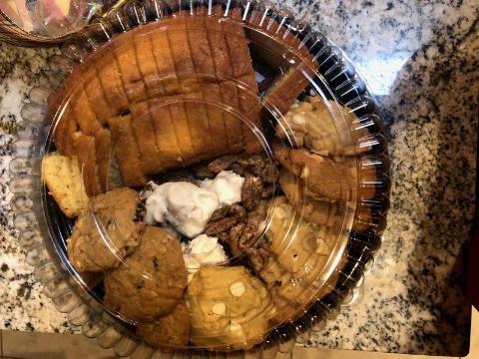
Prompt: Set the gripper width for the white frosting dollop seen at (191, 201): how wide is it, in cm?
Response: 4.7 cm

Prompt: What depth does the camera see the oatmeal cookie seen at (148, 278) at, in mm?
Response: 685 mm

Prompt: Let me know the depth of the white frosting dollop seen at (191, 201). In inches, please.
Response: 26.9 in

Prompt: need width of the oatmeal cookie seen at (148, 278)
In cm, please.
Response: 8.3 cm

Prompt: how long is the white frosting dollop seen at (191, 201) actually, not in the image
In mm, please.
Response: 91 mm

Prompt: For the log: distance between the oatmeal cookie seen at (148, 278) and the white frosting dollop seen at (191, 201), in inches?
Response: 3.1 in

